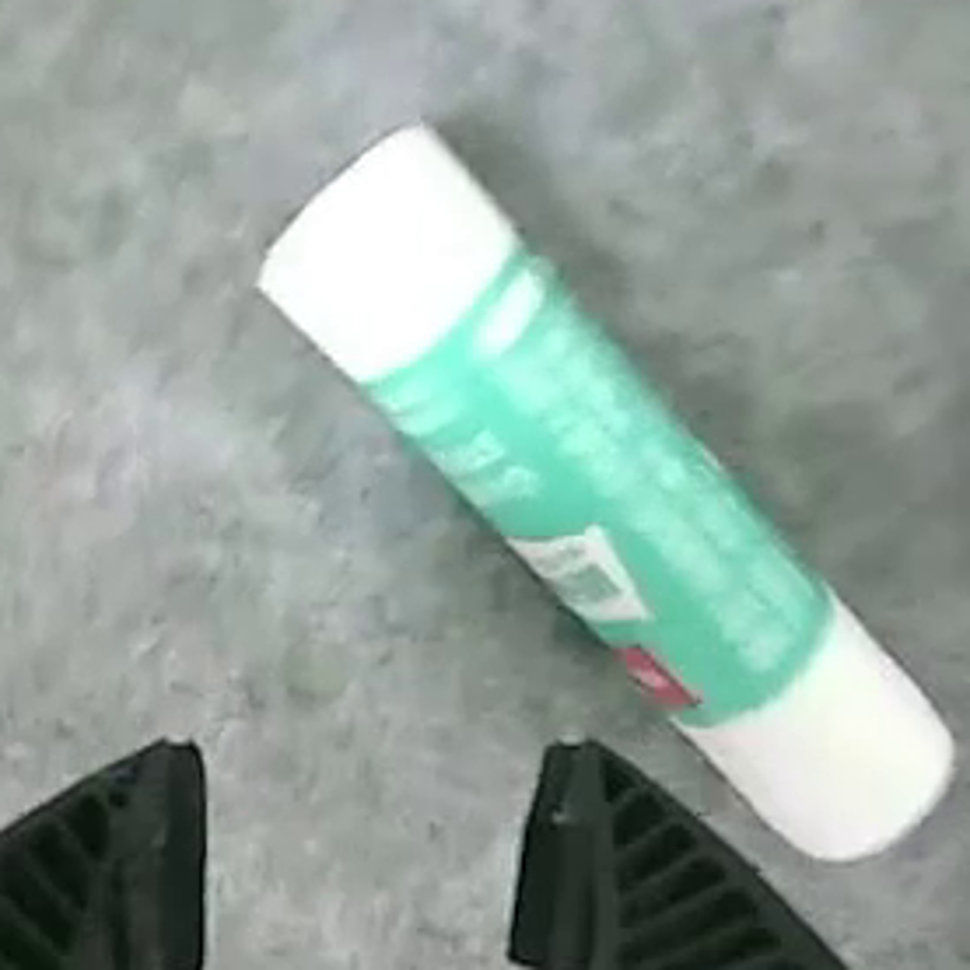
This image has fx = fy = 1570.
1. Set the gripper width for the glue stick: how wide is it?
Somewhere near 2.0 cm.
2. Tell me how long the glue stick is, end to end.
Roughly 8.6 cm at its longest.
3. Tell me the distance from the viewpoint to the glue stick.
14.5 cm, roughly.
